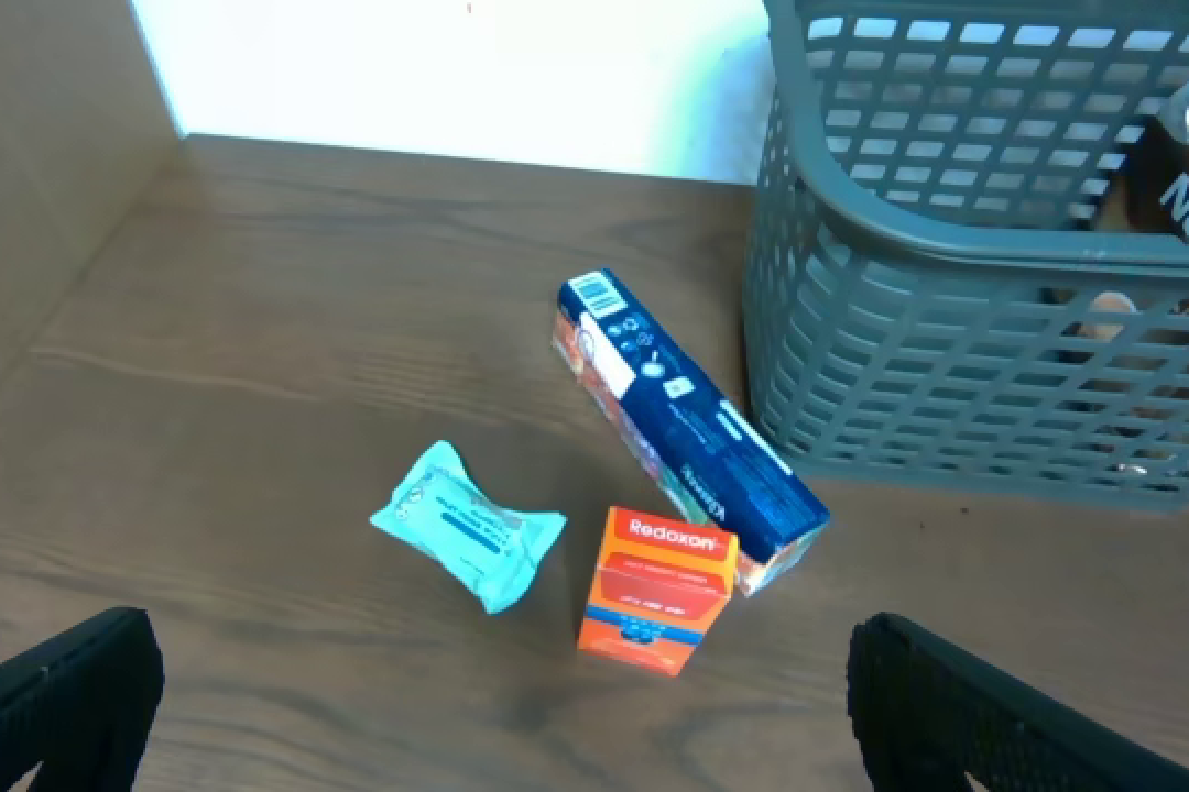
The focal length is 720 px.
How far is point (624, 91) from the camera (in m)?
0.71
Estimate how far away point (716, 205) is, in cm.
74.7
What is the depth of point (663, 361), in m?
0.53
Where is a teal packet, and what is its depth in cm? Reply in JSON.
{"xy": [463, 522], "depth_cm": 49.5}
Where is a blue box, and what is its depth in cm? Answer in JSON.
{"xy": [685, 427], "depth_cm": 49.8}
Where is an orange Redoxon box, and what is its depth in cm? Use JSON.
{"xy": [661, 584], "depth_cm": 36.6}
